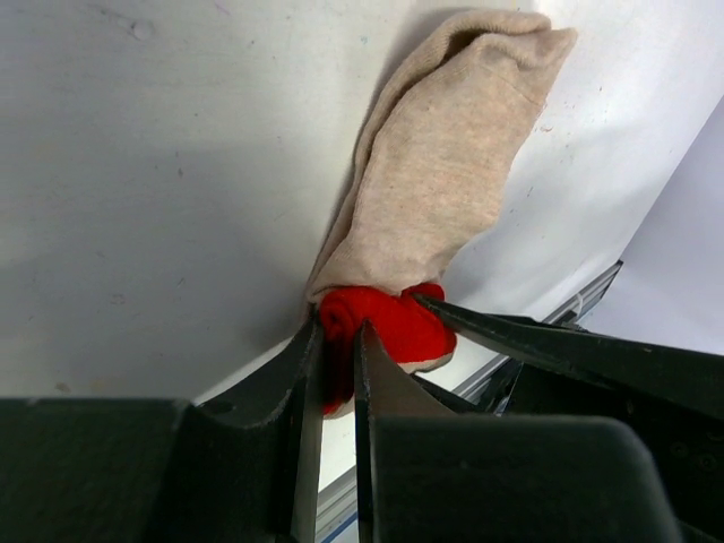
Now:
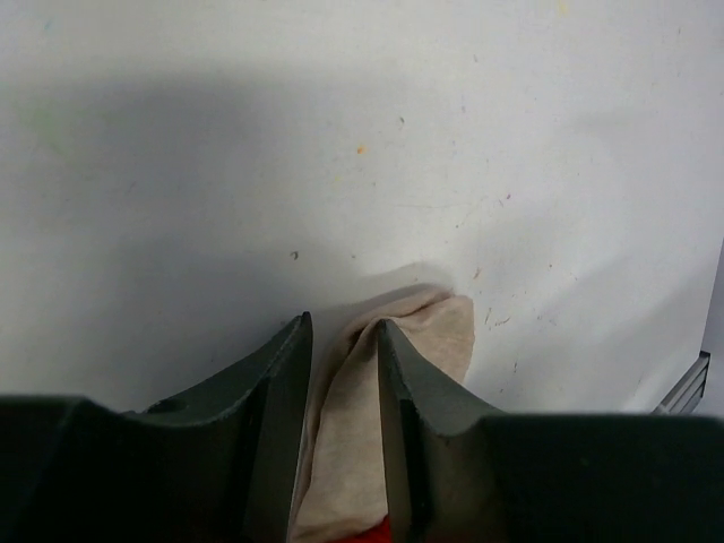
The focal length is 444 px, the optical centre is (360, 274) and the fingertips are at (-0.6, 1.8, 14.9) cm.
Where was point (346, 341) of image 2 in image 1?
[447, 37]
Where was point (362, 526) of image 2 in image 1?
[386, 291]
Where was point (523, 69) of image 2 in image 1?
out of view
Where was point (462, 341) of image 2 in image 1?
[531, 103]
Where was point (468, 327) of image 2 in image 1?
[543, 88]
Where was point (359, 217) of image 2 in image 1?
out of view
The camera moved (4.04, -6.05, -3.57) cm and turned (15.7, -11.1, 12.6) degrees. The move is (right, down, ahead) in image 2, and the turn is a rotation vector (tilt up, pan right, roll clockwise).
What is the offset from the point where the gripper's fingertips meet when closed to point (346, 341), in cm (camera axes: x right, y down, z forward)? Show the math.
In image 1: (447, 37)
Lens distortion: small
Corrected for the turn = (447, 37) rotated by (-15.7, 11.1, -12.6) degrees = (487, 148)
Shift in y = 148 - 341 = -193 px
Pixels from centre = 148 - 274 = -126 px
Depth = (focal length * move down - pixels from centre * move ahead) / shift = (444 * (-6.05) - (-126) * (-3.57)) / (-193) = (-2686.2 - 449.82) / (-193) = -3136.02 / (-193) = 16.2 cm
Right of the camera = (x - centre x) * depth / focal length = (346 - 360) * 16.2 / 444 = -0.5 cm
Down from the camera = (y - centre y) * depth / focal length = (341 - 274) * 16.2 / 444 = 2.4 cm
Offset = (right, down, depth) - fingertips = (-0.5, 2.4, 16.2) - (-0.6, 1.8, 14.9) = (0.1, 0.6, 1.3) cm
Between the fingers? maybe
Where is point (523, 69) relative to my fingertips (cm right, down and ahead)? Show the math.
In image 1: out of view, so can't triangulate
Depth ~ 20.5 cm
Right of the camera ~ 7.6 cm
Down from the camera ~ -9.6 cm
Offset = (right, down, depth) - fingertips = (7.6, -9.6, 20.5) - (-0.6, 1.8, 14.9) = (8.2, -11.4, 5.6) cm
Between the fingers? no
